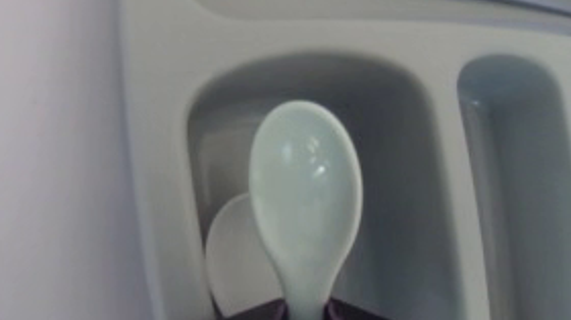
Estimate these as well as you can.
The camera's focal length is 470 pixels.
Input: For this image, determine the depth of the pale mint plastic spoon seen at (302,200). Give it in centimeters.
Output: Around 9.7cm.
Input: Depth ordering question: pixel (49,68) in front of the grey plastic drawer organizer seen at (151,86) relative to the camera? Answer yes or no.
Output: No.
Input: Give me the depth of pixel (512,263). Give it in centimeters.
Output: Around 13.2cm.
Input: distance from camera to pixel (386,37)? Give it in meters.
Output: Around 0.107m.
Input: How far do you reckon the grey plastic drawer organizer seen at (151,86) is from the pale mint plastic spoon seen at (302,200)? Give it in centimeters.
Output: Around 4.0cm.
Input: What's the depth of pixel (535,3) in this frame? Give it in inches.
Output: Around 7.6in.
